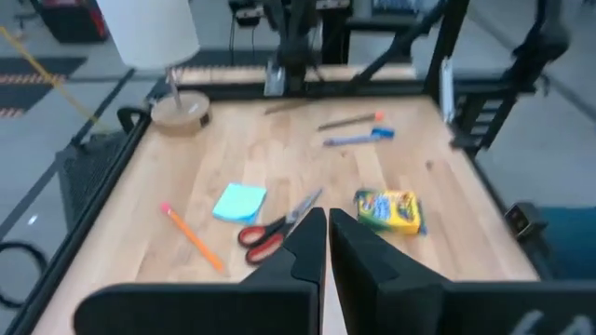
Would the red-handled scissors survive a crop that discards everything to the right of the gripper?

Yes

To make more packing room between the gripper and the red-handled scissors, which direction should the red-handled scissors be pushed, as seen from the camera, left or right?

Left

